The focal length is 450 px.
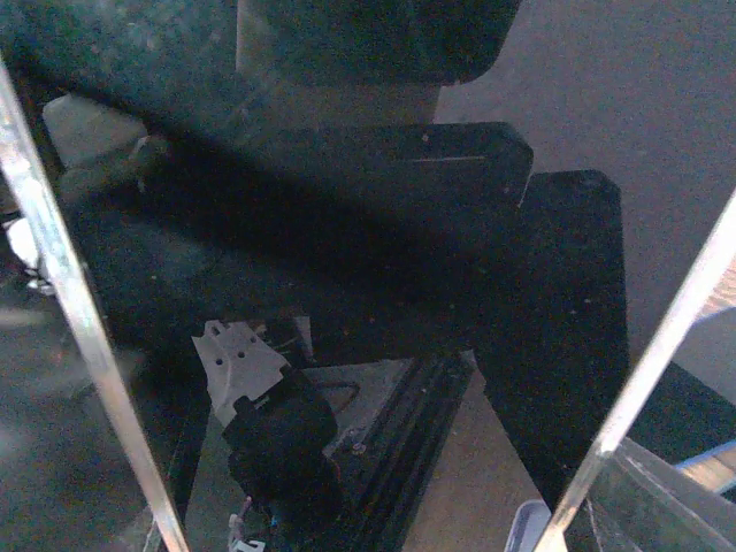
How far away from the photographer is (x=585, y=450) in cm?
7.5

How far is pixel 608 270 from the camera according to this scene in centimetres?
5.5

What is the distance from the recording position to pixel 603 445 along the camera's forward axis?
72mm

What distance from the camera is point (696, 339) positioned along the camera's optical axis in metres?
0.299

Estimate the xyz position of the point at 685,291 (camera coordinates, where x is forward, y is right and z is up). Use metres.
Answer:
(0.047, 0.034, -0.002)

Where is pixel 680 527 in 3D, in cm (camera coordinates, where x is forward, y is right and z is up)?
(5.4, 3.8, -3.0)

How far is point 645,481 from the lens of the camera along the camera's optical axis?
0.203 feet

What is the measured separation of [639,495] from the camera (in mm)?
61

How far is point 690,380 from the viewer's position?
281 mm

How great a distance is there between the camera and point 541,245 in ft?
0.190

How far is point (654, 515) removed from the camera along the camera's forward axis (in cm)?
5.8

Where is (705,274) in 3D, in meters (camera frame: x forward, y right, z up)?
(0.046, 0.035, 0.000)
